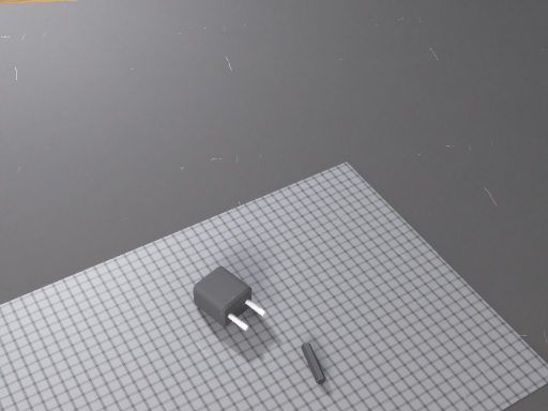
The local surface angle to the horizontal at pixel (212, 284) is 0 deg.
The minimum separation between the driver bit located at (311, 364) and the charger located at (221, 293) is 37 millimeters.
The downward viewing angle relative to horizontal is 45 deg.
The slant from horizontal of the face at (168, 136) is 0 deg.
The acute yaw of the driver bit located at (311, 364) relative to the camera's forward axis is 19 deg.
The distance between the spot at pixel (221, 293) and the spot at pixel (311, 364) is 88 millimeters.
